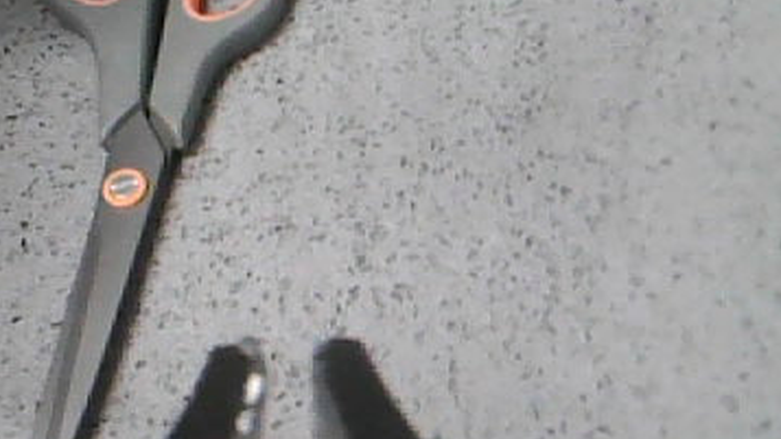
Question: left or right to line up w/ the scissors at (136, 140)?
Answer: left

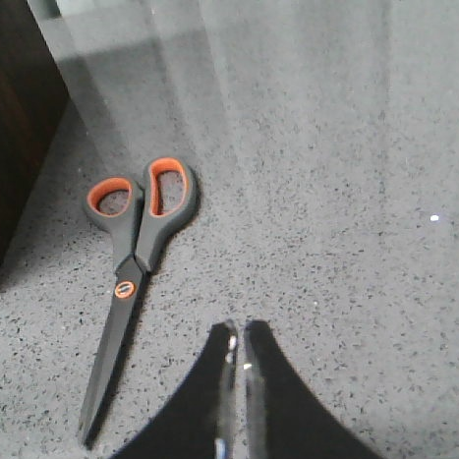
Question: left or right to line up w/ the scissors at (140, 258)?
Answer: left

